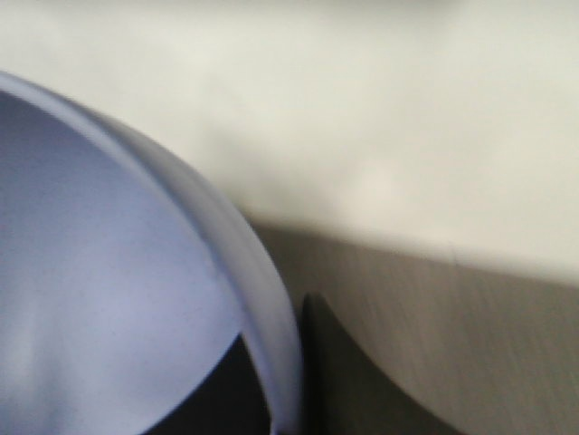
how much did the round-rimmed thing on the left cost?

I can't tell its price from a photo.

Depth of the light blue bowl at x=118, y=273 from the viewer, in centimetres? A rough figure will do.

Approximately 16cm.

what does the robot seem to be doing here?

It looks like it's holding or handling a pale, round-rimmed object, maybe a bowl or plate, though the blur makes it hard to be sure.

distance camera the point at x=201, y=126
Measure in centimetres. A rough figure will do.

Somewhere near 43cm.

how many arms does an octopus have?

An octopus has eight arms.

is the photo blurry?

Yes, most of it is out of focus.

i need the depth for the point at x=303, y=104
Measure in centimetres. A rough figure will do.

Its depth is about 38cm.

